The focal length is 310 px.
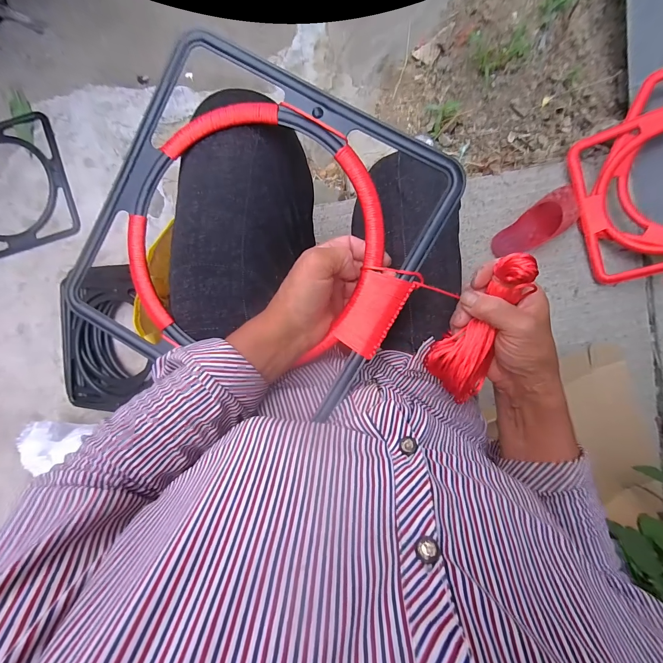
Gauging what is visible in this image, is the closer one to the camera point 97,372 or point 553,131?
point 553,131

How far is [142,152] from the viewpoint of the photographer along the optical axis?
32.3 centimetres

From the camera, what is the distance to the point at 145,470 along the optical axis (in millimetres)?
247

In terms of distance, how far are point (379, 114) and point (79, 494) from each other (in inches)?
38.44

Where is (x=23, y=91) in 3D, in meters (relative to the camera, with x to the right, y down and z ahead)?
(-0.774, -0.603, 0.769)

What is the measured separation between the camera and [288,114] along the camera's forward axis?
0.31 meters

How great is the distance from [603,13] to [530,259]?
94.6 cm

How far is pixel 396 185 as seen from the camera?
1.268 feet

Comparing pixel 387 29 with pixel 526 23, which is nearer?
pixel 526 23

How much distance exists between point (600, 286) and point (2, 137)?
1.52 metres

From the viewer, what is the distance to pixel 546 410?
0.29 m

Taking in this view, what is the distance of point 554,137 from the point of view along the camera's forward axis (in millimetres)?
711

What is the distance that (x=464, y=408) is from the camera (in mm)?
343

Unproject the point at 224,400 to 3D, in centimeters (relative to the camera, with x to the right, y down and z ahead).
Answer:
(-9.2, 5.9, 26.3)

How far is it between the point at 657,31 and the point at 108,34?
4.141 ft

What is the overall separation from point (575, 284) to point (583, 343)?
14.1cm

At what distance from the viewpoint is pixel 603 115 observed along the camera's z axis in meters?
0.74

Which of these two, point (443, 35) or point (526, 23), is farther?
point (443, 35)

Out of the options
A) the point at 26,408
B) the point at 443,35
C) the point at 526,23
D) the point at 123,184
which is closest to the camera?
the point at 123,184

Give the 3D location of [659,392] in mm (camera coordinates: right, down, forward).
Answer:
(794, 147, 742)

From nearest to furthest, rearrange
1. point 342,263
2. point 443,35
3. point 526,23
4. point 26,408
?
point 342,263 < point 526,23 < point 443,35 < point 26,408

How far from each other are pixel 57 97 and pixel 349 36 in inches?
29.94

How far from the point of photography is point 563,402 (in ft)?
0.95
